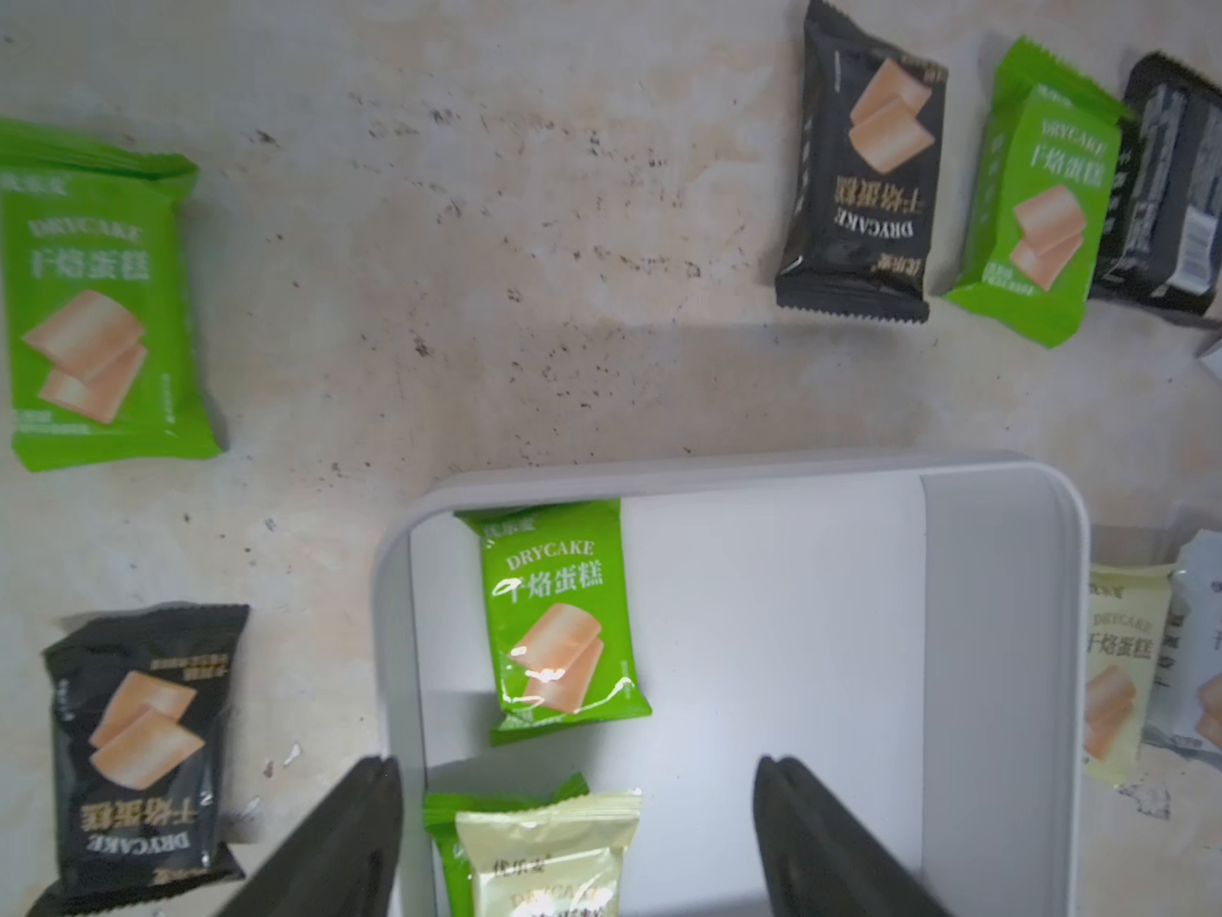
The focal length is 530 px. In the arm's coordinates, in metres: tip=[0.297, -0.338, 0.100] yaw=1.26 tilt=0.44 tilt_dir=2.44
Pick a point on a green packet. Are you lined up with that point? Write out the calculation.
Green packet: pixel (559, 618)
Where the gripper would land: (520, 636)
Error right in the image ~ 0.011 m
Error up in the image ~ 0.004 m
Image right, in the arm's axes = (cos(yaw), sin(yaw)) = (cos(1.26), sin(1.26)) = (0.306, 0.952)
Image up, in the arm's axes = (-sin(yaw), cos(yaw)) = (-0.952, 0.306)
Move = error right * image right + error up * image up = 0.011 * (0.306, 0.952) + 0.004 * (-0.952, 0.306) = (0.000, 0.012) m
Target = tip + move = (0.297, -0.338) + (0.000, 0.012) = (0.297, -0.326) m
Distance to move = sqrt(0.000**2 + 0.012**2) = 0.012 m
Lined up (within 0.02 m)? 0.012 < 0.02, so yes
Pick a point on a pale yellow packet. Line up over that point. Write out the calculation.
Pale yellow packet: pixel (545, 857)
Where the gripper would land: (520, 636)
Error right in the image ~ 0.006 m
Error up in the image ~ -0.057 m
Image right, in the arm's axes = (cos(yaw), sin(yaw)) = (cos(1.26), sin(1.26)) = (0.306, 0.952)
Image up, in the arm's axes = (-sin(yaw), cos(yaw)) = (-0.952, 0.306)
Move = error right * image right + error up * image up = 0.006 * (0.306, 0.952) + (-0.057) * (-0.952, 0.306) = (0.056, -0.012) m
Target = tip + move = (0.297, -0.338) + (0.056, -0.012) = (0.353, -0.350) m
Distance to move = sqrt(0.056**2 + (-0.012)**2) = 0.057 m
Lined up to begin with (within 0.02 m)? 0.057 >= 0.02, so no
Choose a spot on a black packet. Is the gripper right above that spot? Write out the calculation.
Black packet: pixel (140, 741)
Where the gripper would land: (520, 636)
Error right in the image ~ -0.109 m
Error up in the image ~ -0.031 m
Image right, in the arm's axes = (cos(yaw), sin(yaw)) = (cos(1.26), sin(1.26)) = (0.306, 0.952)
Image up, in the arm's axes = (-sin(yaw), cos(yaw)) = (-0.952, 0.306)
Move = error right * image right + error up * image up = -0.109 * (0.306, 0.952) + (-0.031) * (-0.952, 0.306) = (-0.004, -0.113) m
Target = tip + move = (0.297, -0.338) + (-0.004, -0.113) = (0.293, -0.451) m
Distance to move = sqrt((-0.004)**2 + (-0.113)**2) = 0.113 m
Lined up (within 0.02 m)? 0.113 >= 0.02, so no
